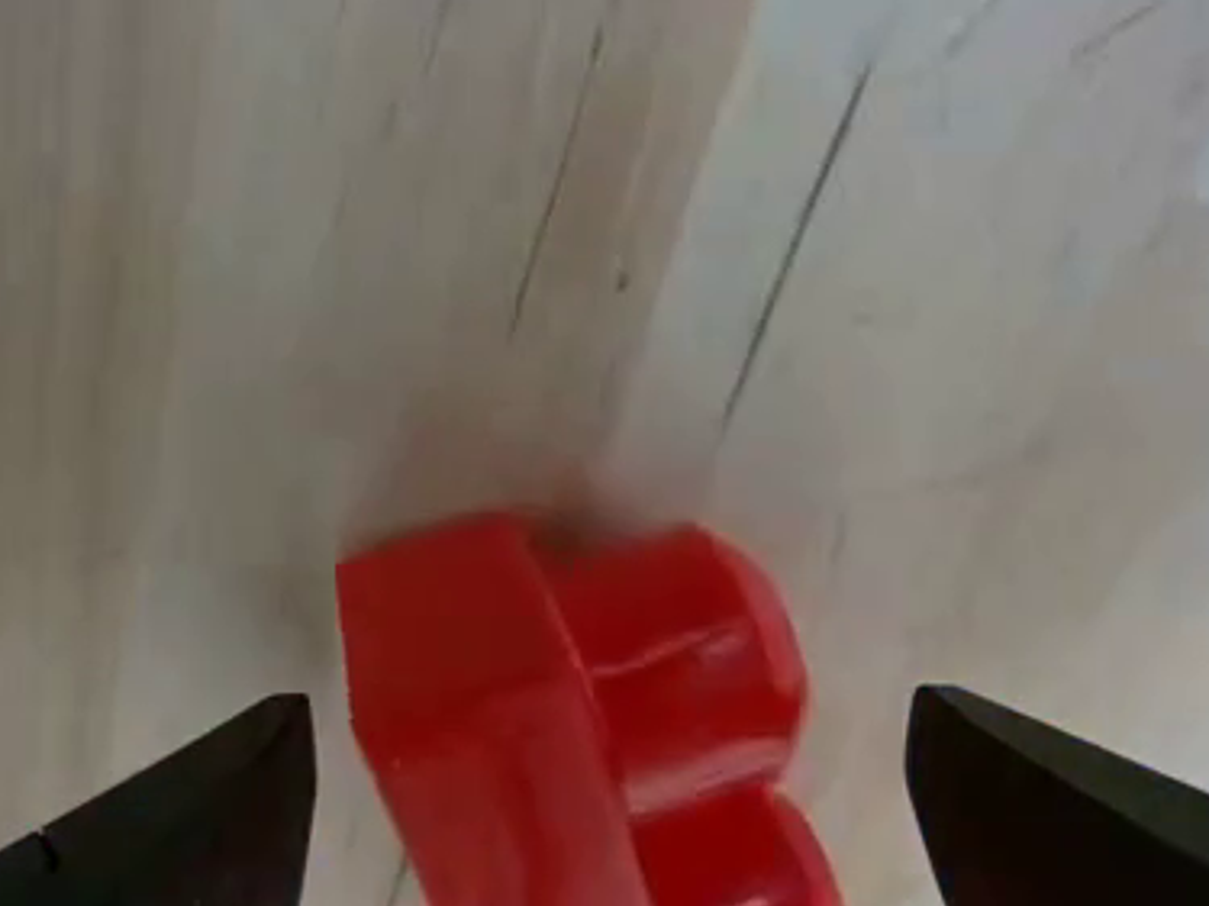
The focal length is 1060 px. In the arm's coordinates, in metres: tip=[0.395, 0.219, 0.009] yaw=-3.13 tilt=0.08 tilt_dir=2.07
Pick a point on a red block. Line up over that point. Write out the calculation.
Red block: pixel (591, 817)
Spot straight below the gripper: (636, 748)
Offset right in the image: about -0.007 m
Offset up in the image: about 0.008 m (measured in the arm's xy plane; from this camera angle, the point appears below the landing spot)
Image right, in the arm's axes = (cos(yaw), sin(yaw)) = (cos(-3.13), sin(-3.13)) = (-1.000, -0.012)
Image up, in the arm's axes = (-sin(yaw), cos(yaw)) = (0.012, -1.000)
Move = offset right * image right + offset up * image up = -0.007 * (-1.000, -0.012) + 0.008 * (0.012, -1.000) = (0.007, -0.008) m
Goal = tip + move = (0.395, 0.219) + (0.007, -0.008) = (0.402, 0.211) m
Length of the move = sqrt(0.007^2 + (-0.008)^2) = 0.011 m
Lined up already (within 0.02 m)? 0.011 < 0.02, so yes
